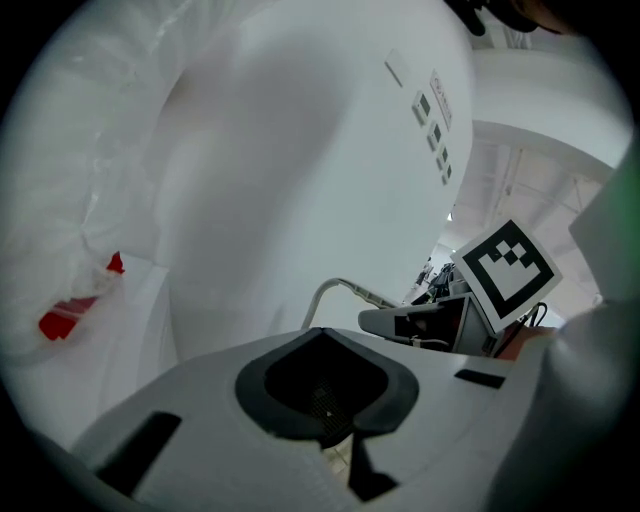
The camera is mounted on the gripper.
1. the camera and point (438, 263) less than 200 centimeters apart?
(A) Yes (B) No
B
